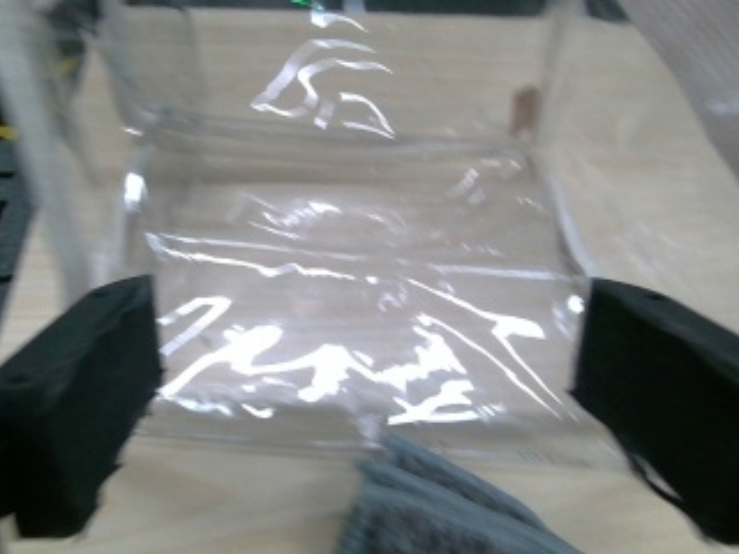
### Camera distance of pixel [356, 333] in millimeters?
236

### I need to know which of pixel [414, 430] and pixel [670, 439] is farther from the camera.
pixel [414, 430]

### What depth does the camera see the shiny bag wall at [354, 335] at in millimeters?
234

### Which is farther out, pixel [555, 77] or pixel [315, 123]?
pixel [555, 77]

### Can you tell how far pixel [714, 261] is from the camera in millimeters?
297

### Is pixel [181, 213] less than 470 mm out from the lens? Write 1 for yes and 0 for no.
1

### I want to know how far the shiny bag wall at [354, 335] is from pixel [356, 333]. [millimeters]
2

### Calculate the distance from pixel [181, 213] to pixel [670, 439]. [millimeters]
243

